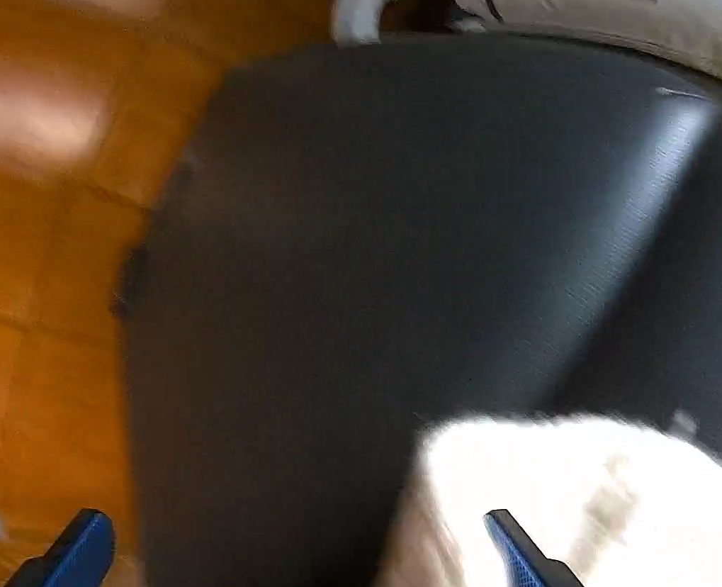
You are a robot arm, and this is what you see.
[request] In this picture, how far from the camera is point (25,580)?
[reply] The depth is 5.5 centimeters.
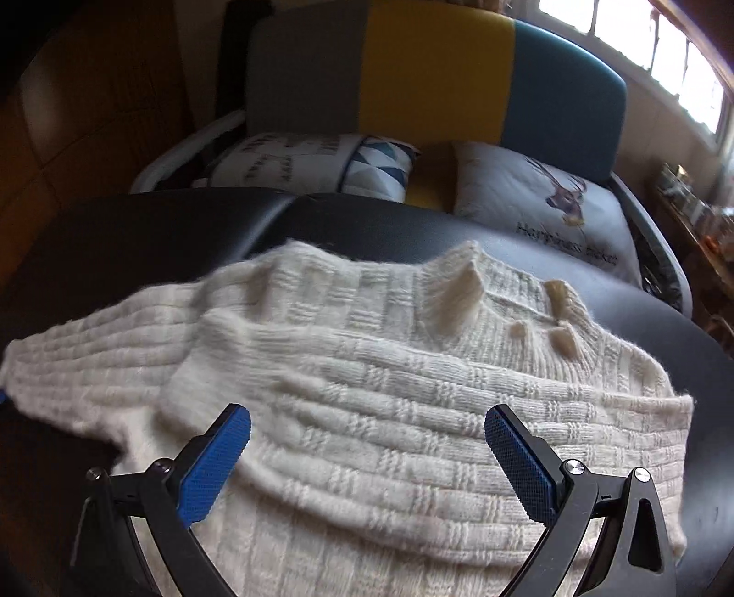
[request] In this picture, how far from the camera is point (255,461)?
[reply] The depth is 14.4 centimeters.
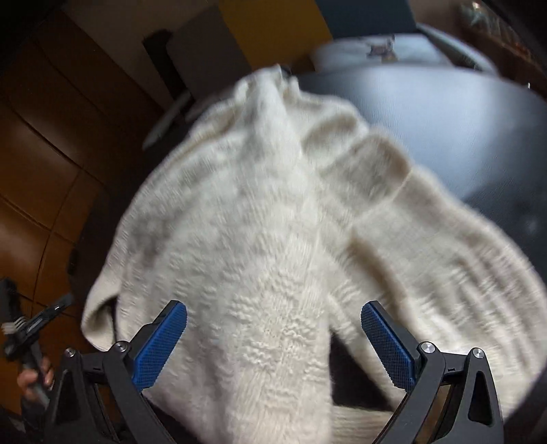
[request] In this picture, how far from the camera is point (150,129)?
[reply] The depth is 107.8 centimeters.
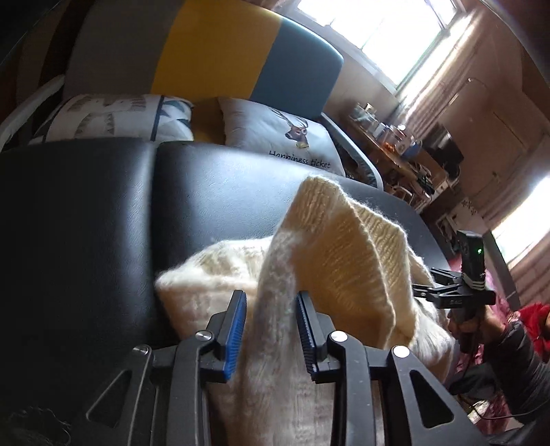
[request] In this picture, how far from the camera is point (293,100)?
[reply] The depth is 84.0 centimeters.
